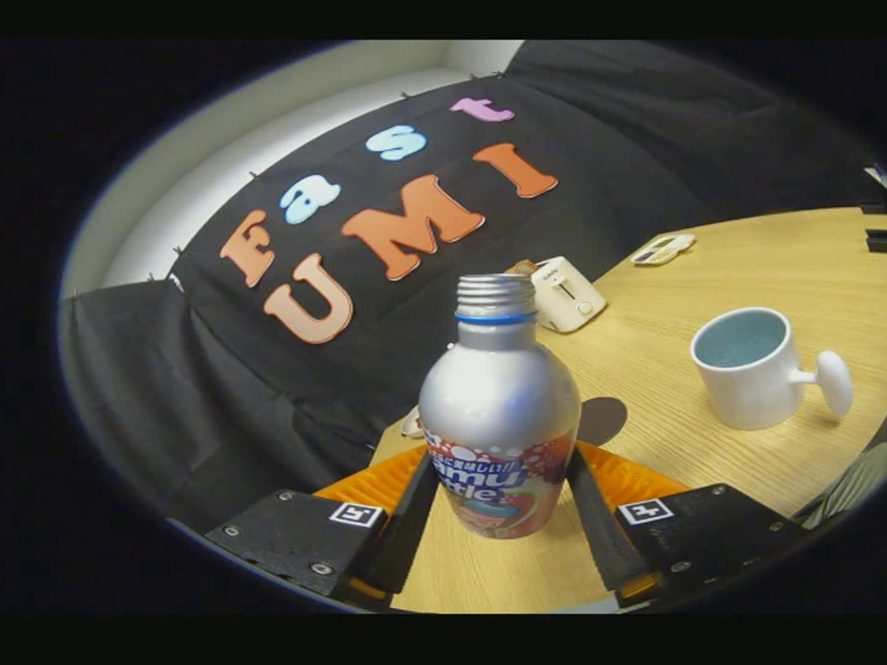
true width of the bottle - 5.8 cm
